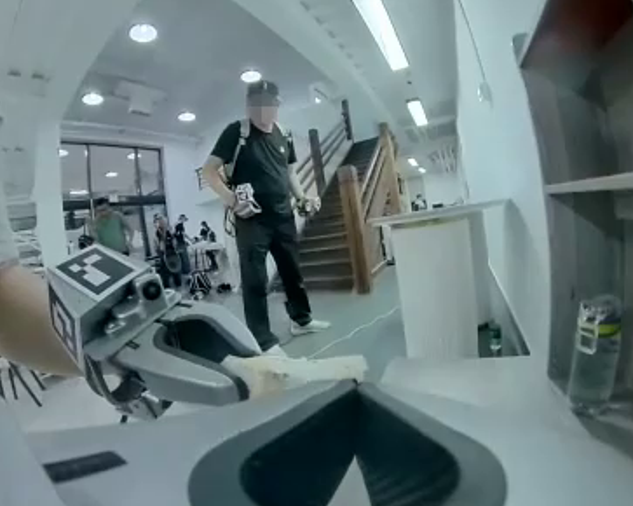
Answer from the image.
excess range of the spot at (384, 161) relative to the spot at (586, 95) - 370.8 centimetres
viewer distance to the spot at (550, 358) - 32.6 centimetres
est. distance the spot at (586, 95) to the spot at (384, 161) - 395.7 centimetres
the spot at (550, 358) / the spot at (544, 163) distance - 33.2 centimetres
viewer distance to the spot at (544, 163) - 29.3 centimetres
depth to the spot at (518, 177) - 84.9 centimetres
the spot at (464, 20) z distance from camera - 104.7 centimetres
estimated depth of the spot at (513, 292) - 124.2 centimetres
